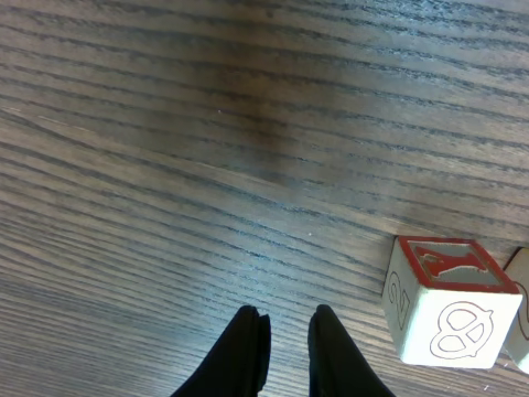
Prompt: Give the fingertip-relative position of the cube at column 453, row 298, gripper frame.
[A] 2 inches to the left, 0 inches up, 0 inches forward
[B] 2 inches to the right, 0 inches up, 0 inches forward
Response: B

